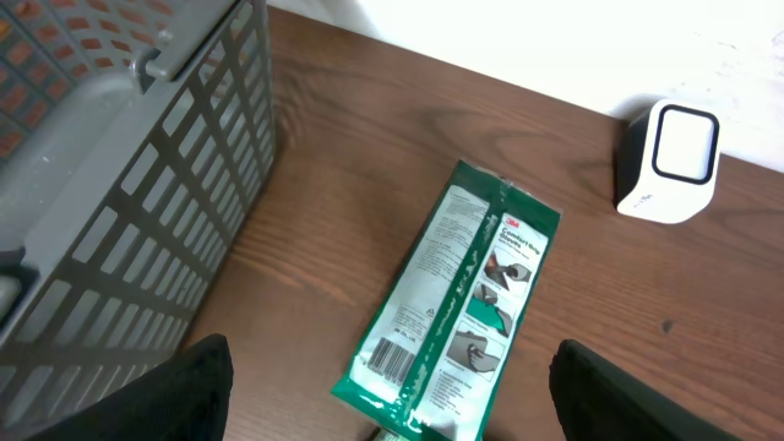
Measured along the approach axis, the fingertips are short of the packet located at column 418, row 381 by 190 mm.
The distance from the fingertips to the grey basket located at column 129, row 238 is 181 mm.
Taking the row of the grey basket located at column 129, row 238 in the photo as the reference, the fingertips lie below it.
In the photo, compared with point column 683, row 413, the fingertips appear higher.
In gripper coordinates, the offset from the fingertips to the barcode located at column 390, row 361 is 4 mm left, 206 mm down and 201 mm forward.
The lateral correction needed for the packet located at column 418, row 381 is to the right.
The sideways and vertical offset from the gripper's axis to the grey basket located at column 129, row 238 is 140 mm left and 28 mm down.
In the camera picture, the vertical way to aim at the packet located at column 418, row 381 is down.
